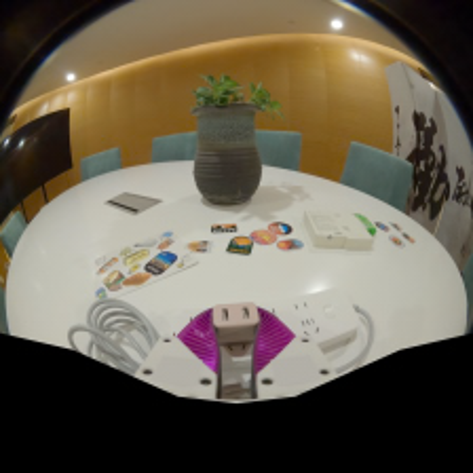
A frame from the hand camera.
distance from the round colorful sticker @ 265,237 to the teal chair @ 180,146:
139.5 cm.
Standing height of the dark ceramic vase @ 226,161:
26.6 cm.
